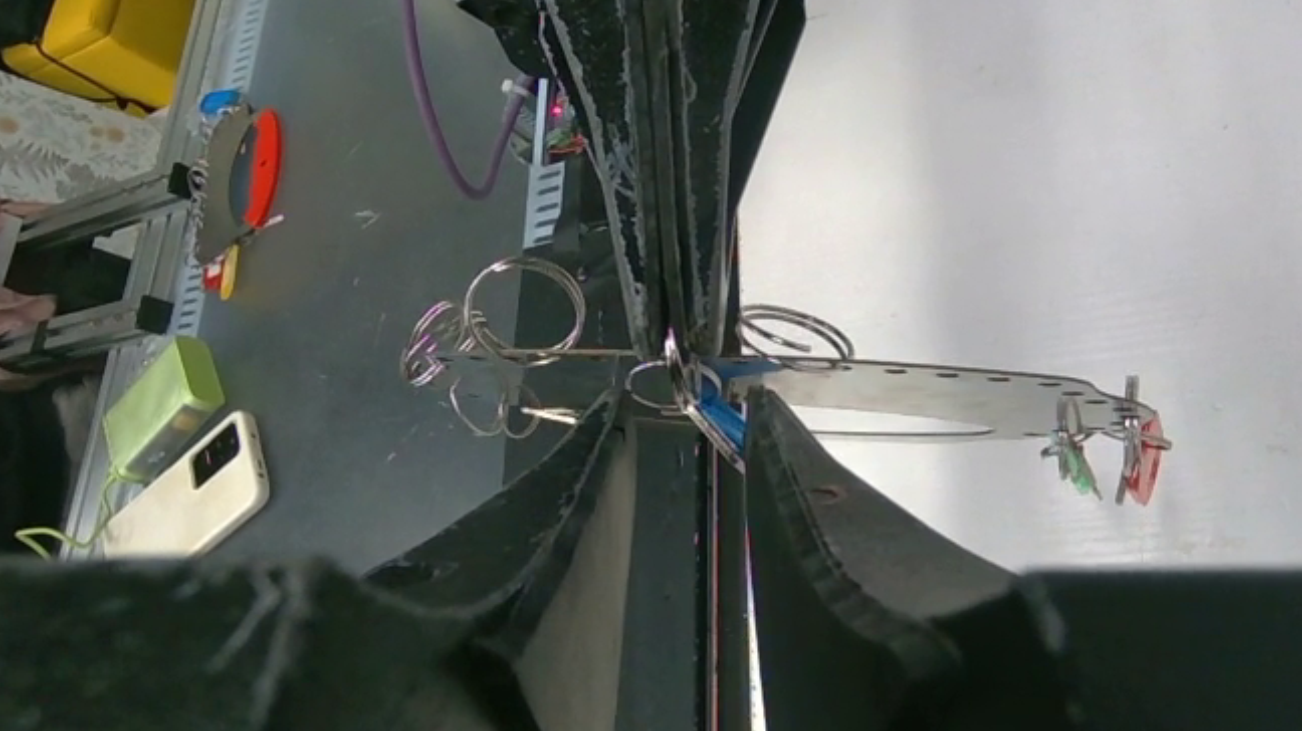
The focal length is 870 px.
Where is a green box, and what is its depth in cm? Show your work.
Pixel: (171, 398)
Edge pixels: (112, 466), (212, 358)
Span in the image = √((212 − 112)² + (466 − 358)²) = 147 px
Actual span ≈ 10.9 cm
Distance from the camera = focal length × actual span / span in the image = 870 × 10.9 / 147 = 64.5 cm
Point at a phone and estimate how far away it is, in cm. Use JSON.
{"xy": [201, 499], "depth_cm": 61.9}
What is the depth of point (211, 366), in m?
0.673
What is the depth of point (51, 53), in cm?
210.0
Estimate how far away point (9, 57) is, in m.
2.155
